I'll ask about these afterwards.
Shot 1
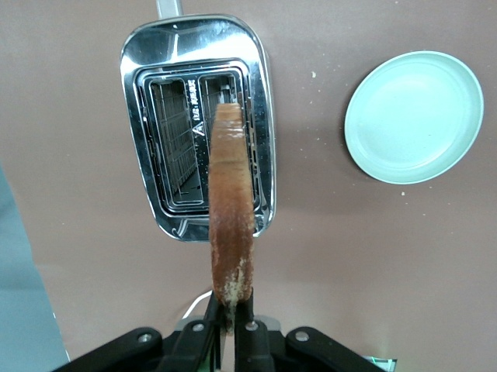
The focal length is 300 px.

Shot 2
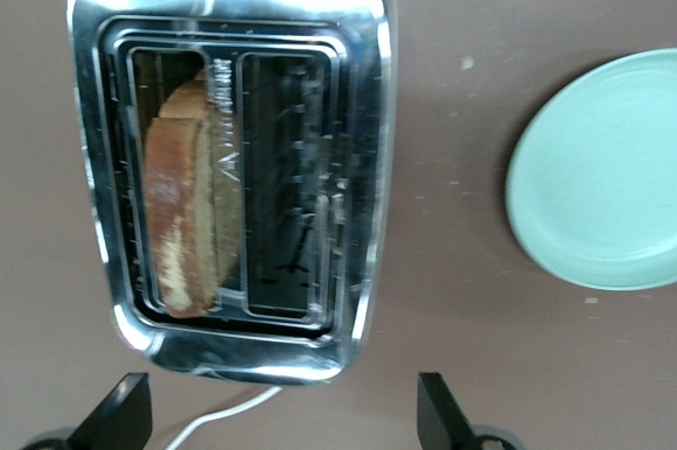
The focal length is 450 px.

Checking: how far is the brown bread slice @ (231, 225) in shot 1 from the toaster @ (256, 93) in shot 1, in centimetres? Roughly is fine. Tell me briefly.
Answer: 21 centimetres
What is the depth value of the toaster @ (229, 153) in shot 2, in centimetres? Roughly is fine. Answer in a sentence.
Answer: That's 22 centimetres.
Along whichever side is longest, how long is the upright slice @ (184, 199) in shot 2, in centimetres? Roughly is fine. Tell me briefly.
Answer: 11 centimetres, roughly.
